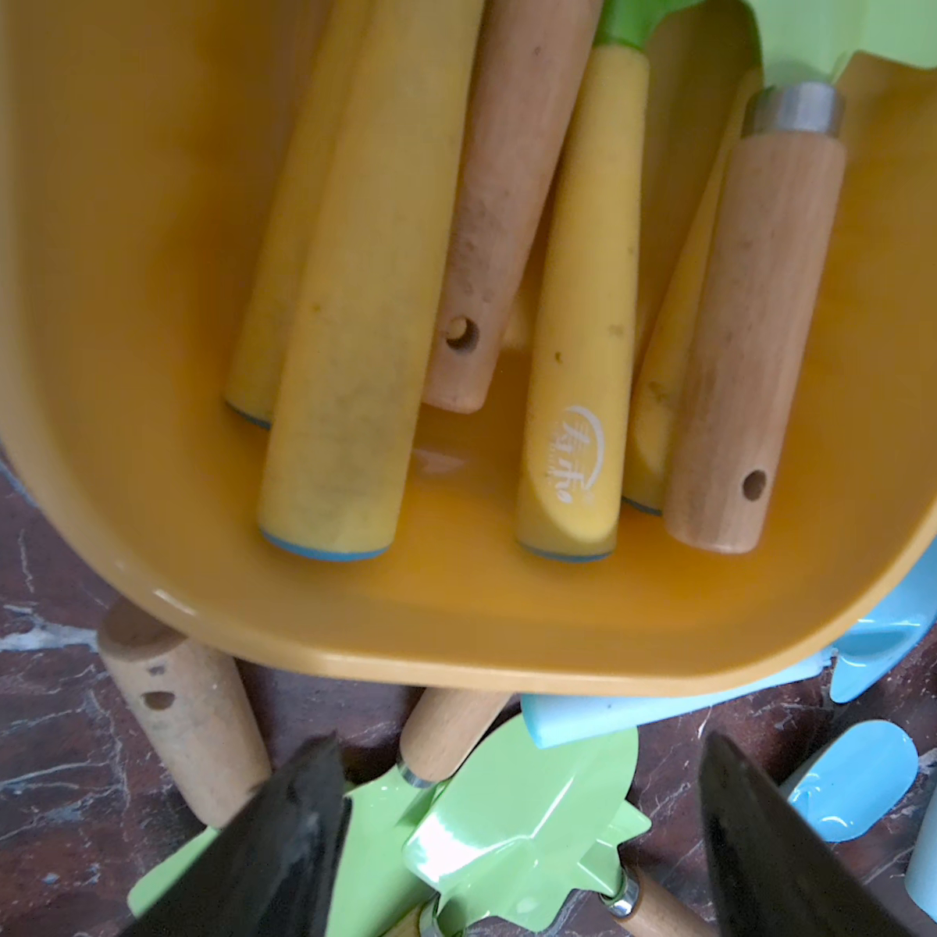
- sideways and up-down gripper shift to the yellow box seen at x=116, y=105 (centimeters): left by 5.3, up by 9.7
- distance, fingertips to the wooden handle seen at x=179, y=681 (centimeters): 8.2
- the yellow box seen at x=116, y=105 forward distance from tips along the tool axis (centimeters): 2.0
